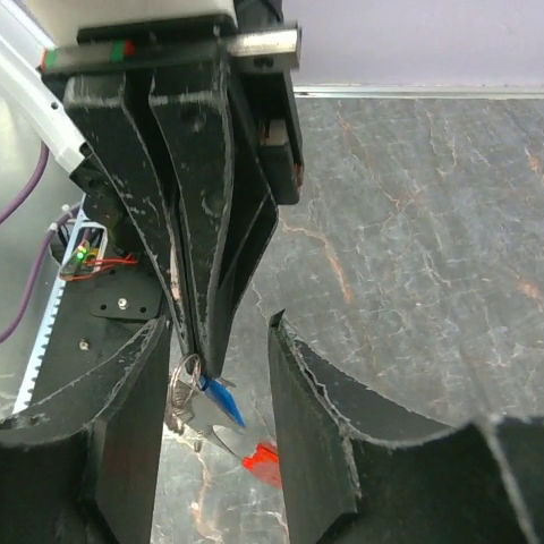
Prompt: How much reach is still needed along the approach axis to get level with the blue tag near 210,385?
Response: 0.015 m.

Prompt: How far left or right should I steer the arm to line up with the blue tag near 210,385?
Response: Left: 0.004 m.

